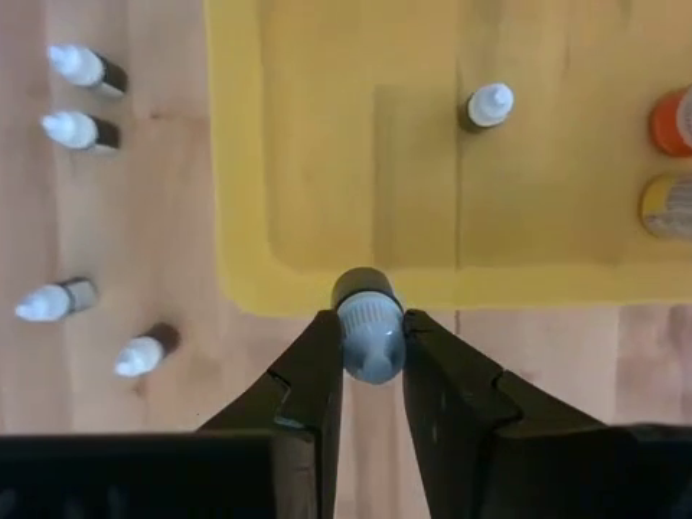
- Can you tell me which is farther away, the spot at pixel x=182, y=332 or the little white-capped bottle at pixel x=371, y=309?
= spot at pixel x=182, y=332
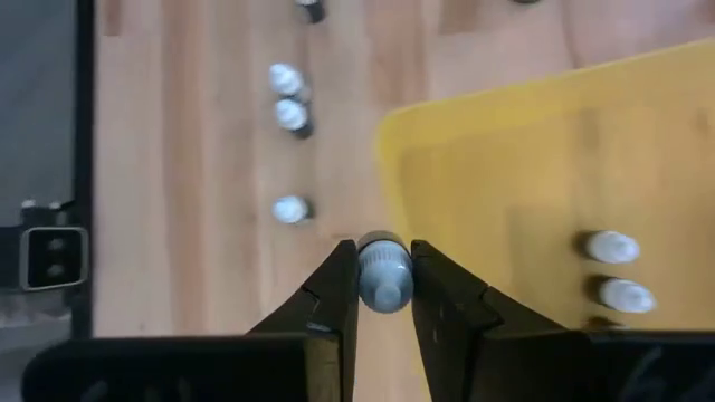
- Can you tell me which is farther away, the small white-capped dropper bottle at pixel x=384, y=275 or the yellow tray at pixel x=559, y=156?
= yellow tray
